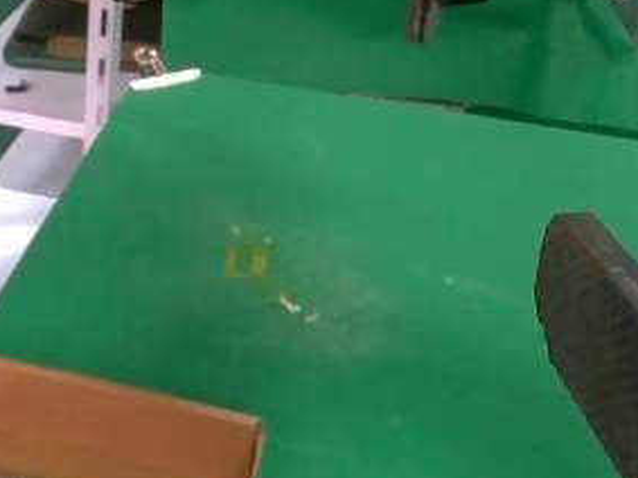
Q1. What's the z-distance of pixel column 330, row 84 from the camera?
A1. about 148.9 centimeters

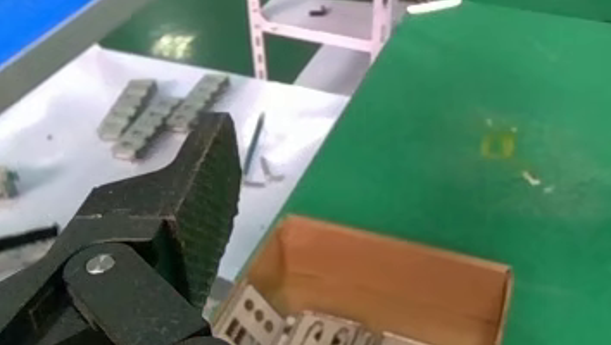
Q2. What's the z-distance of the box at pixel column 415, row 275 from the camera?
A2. about 56.4 centimeters

